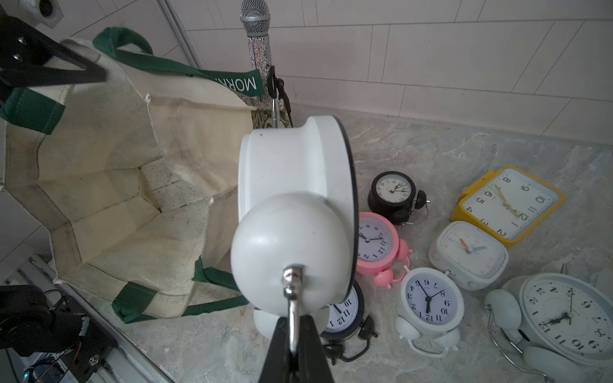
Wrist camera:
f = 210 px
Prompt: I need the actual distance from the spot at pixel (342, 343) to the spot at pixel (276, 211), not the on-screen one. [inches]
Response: Just about 13 inches.

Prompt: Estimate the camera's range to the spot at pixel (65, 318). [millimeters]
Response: 396 millimeters from the camera.

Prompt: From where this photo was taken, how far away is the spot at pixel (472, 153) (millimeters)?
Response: Roughly 497 millimeters.

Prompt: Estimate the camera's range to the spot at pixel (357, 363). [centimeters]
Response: Its depth is about 33 centimeters.

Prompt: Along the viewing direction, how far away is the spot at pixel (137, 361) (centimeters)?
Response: I'd say 38 centimeters.

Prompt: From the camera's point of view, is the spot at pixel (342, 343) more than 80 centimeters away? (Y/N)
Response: N

